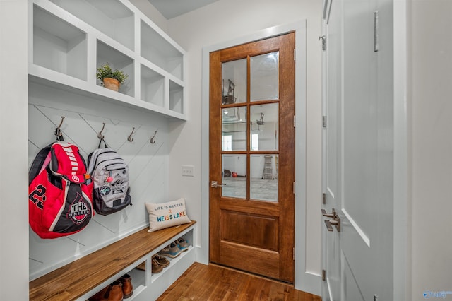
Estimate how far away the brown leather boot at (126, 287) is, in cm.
131.2
